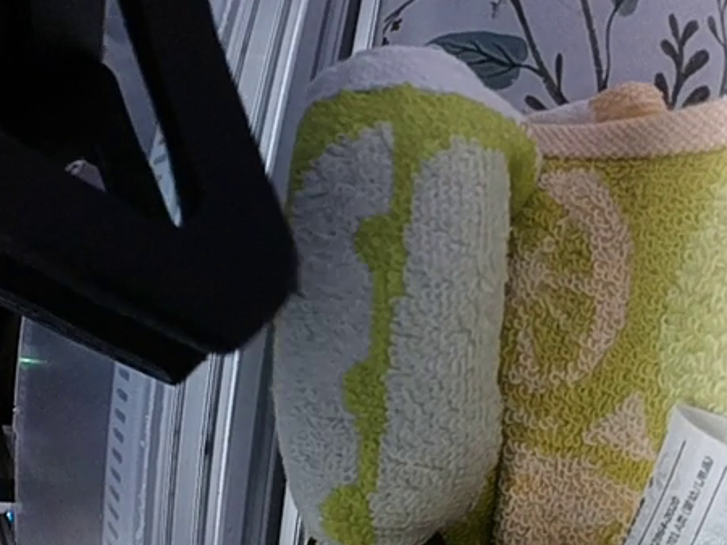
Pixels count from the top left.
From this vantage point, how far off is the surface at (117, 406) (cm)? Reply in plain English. Looks like 26.4 centimeters.
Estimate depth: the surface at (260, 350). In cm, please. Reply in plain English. Its depth is about 19.0 centimeters.
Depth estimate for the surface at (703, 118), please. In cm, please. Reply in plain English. About 7.5 centimeters.
